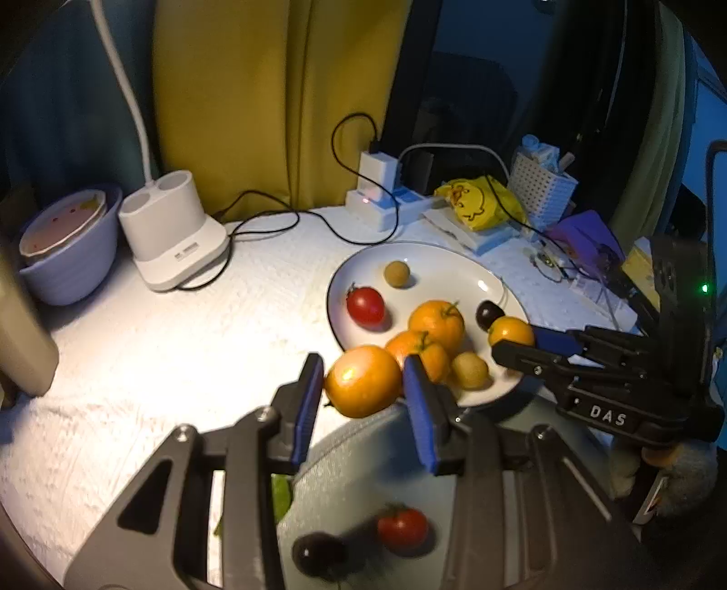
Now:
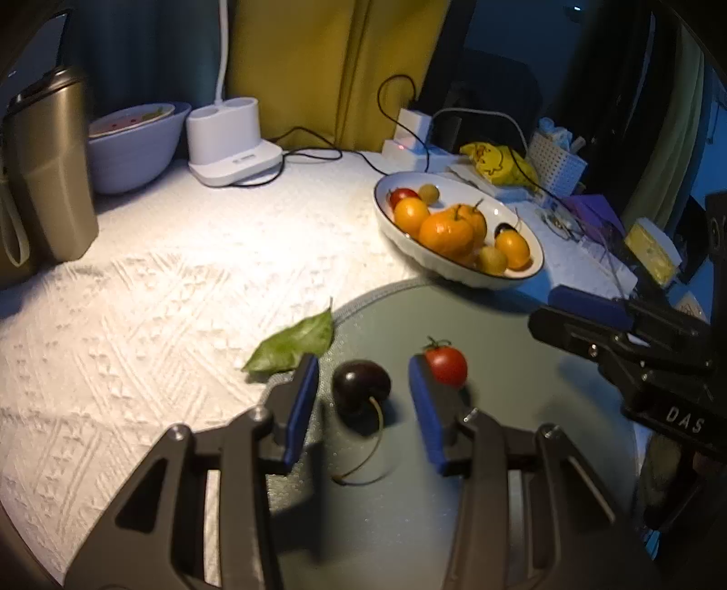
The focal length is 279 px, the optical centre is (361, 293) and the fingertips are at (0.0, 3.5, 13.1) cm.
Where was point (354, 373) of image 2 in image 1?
[309, 553]
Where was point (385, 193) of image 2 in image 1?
[341, 295]
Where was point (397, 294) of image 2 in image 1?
[358, 434]
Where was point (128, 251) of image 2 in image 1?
[88, 391]
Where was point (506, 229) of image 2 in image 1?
[492, 311]
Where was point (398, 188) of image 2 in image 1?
[356, 287]
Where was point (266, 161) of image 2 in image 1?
[209, 253]
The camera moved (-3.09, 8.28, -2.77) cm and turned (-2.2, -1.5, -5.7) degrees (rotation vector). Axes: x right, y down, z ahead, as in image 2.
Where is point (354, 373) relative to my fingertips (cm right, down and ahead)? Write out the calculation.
In image 1: (309, 553)
Lens distortion: too large to triangulate
Estimated depth ≈ 12.1 cm
Right of the camera = (x − centre x) × depth / focal length = (354 − 361) × 12.1 / 279 = -0.3 cm
Down from the camera = (y − centre y) × depth / focal length = (373 − 293) × 12.1 / 279 = 3.5 cm
Offset = (right, down, depth) − fingertips = (-0.3, 3.5, 12.1) − (0.0, 3.5, 13.1) = (-0.3, 0.0, -1.0) cm
Between the fingers? yes
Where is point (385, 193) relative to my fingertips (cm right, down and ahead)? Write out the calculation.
In image 1: (341, 295)
Lens distortion: small
Corrected for the turn = (341, 295) rotated by (2.2, 1.5, 5.7) degrees = (349, 283)
Parallax in y = 283 − 193 = 90 px
Pixels from centre = 283 − 293 = -10 px
Depth = (focal length × move down − pixels from centre × move ahead) / parallax = (279 × 8.28 − (-10) × (-2.77)) / 90 = (2310.12 − 27.7) / 90 = 2282.42 / 90 = 25.4 cm
Right of the camera ≈ 2.3 cm
Down from the camera ≈ -9.6 cm
Offset = (right, down, depth) − fingertips = (2.3, -9.6, 25.4) − (0.0, 3.5, 13.1) = (2.3, -13.1, 12.3) cm
Between the fingers? no
